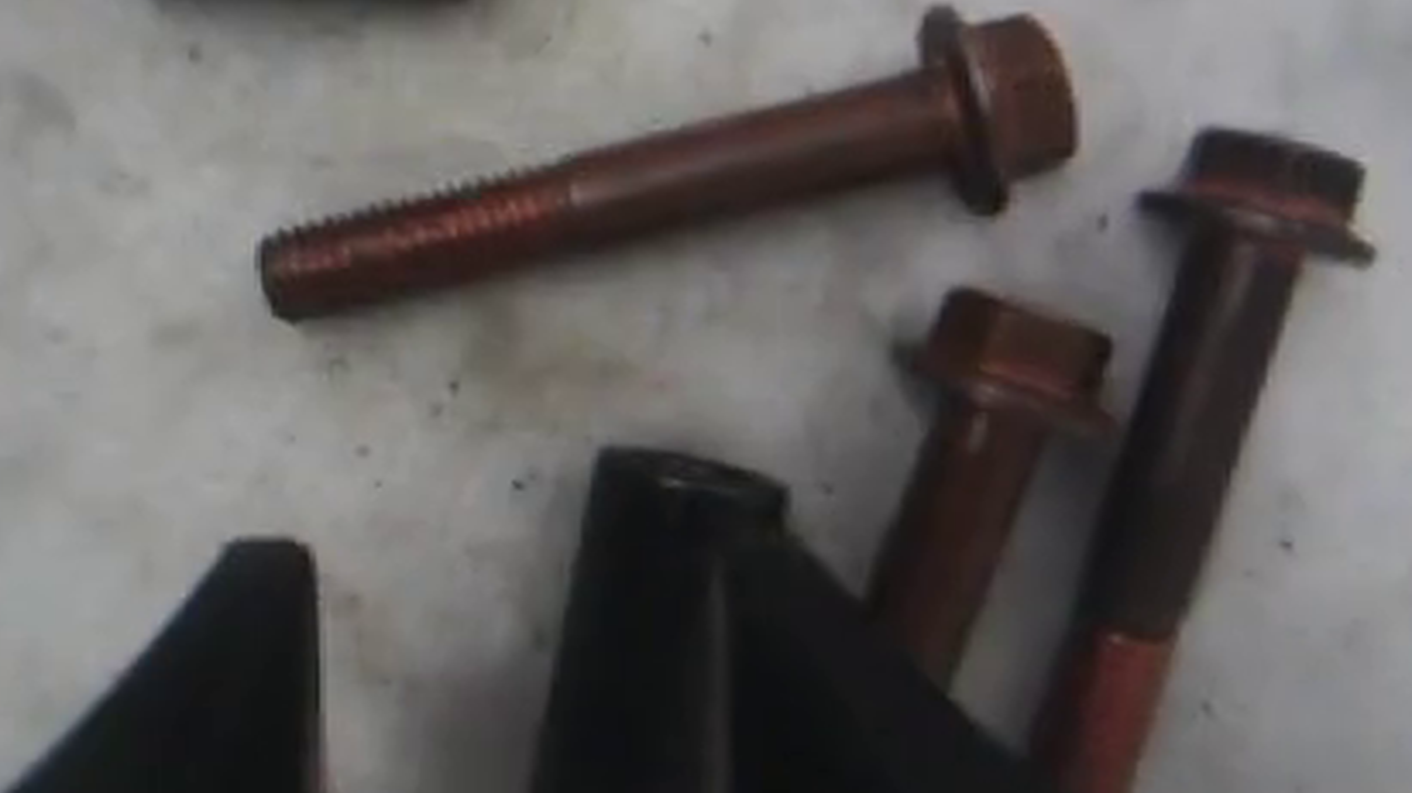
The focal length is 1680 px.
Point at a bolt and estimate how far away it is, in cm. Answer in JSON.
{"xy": [1265, 200], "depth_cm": 14.9}
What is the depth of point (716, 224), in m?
0.162
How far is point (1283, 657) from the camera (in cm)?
16.3
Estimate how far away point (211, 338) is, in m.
0.160
